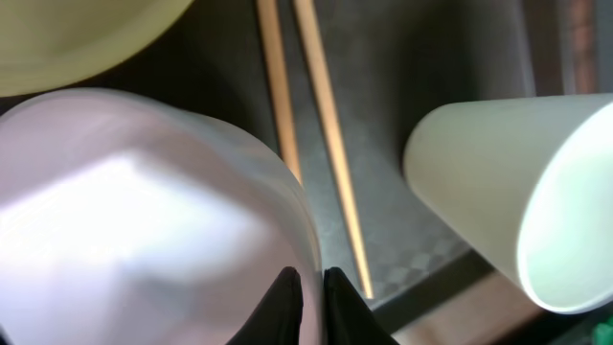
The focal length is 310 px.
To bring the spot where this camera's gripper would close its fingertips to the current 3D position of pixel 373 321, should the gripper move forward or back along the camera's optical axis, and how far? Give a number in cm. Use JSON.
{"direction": "back", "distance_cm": 3.5}

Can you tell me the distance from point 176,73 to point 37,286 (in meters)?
0.096

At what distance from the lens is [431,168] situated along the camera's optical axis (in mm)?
141

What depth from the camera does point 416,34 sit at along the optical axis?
0.152 m

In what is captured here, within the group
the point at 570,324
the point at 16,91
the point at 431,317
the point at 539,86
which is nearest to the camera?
the point at 16,91

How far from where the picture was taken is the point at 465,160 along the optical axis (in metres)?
0.120

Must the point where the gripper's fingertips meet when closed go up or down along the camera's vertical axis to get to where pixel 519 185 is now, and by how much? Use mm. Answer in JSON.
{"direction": "up", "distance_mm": 30}

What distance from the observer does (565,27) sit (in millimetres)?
172

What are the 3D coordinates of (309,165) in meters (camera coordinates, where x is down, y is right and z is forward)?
(-0.004, 0.000, 0.157)

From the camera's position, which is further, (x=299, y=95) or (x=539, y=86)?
(x=539, y=86)

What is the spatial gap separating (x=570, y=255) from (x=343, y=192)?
10.1 cm

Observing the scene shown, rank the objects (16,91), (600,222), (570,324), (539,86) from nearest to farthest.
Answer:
(16,91) < (600,222) < (539,86) < (570,324)

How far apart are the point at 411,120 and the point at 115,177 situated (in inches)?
5.53

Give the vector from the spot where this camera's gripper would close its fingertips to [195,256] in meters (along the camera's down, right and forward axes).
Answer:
(0.001, -0.047, 0.035)

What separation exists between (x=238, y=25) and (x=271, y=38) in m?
0.015

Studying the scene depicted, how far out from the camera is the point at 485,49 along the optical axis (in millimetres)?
165

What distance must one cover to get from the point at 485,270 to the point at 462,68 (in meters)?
0.136

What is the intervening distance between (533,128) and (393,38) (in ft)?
0.257

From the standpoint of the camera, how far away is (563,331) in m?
0.255

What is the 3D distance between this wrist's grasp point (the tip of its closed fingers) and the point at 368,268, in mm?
100

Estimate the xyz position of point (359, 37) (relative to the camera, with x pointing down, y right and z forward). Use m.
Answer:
(-0.063, 0.024, 0.145)

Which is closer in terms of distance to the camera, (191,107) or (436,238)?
(191,107)

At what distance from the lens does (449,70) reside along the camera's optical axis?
0.534ft

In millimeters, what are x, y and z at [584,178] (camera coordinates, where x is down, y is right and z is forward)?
(2, 117, 131)

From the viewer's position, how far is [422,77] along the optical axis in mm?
160

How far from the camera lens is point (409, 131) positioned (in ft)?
0.548

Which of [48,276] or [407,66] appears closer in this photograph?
[48,276]
